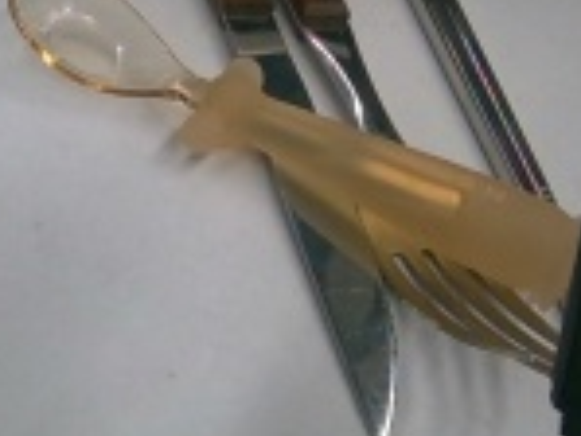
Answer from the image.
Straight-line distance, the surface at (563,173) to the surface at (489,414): 7 cm.
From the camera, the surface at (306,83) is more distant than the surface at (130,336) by 5 cm.
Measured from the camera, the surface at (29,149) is 17 cm away.
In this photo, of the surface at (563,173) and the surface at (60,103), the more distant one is the surface at (563,173).
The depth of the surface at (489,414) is 17 cm.
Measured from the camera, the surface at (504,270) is 17 cm away.
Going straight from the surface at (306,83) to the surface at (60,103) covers 6 cm.
